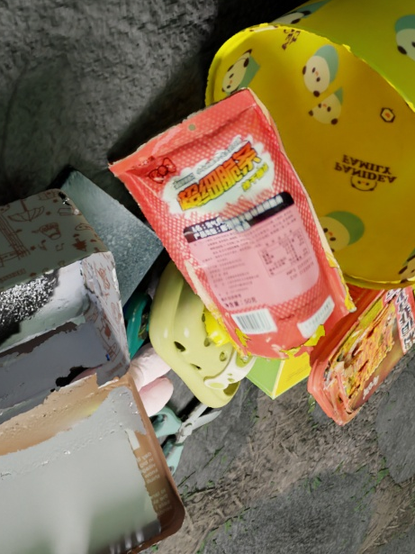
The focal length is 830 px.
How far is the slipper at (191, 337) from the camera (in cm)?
74.9
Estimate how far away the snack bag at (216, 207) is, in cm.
64.7
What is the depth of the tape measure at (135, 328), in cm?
69.9
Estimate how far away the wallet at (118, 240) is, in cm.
62.8
